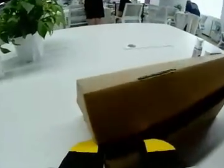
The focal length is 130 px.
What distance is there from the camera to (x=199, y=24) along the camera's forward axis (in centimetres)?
359.3

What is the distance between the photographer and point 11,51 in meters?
0.664

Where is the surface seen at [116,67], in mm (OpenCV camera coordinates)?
(14, -56, 449)

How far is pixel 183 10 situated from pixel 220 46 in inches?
129.04

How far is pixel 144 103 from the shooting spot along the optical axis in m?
0.094

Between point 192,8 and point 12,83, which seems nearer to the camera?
point 12,83

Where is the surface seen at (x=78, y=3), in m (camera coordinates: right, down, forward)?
(-0.885, -1.969, 2.768)

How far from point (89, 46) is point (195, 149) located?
584 mm

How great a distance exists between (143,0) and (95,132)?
426.9cm

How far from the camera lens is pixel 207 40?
136.83 inches

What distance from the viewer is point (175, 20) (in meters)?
3.453

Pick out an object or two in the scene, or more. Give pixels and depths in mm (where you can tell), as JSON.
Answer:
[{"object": "white table", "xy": [0, 119]}, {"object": "potted plant", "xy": [25, 20], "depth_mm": 362}]

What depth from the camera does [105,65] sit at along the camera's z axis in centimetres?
45.8

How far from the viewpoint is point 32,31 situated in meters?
0.419

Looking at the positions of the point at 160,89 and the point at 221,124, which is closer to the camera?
the point at 160,89

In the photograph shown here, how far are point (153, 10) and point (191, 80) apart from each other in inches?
132.33

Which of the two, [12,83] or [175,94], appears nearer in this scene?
[175,94]

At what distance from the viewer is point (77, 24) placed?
292.2 cm
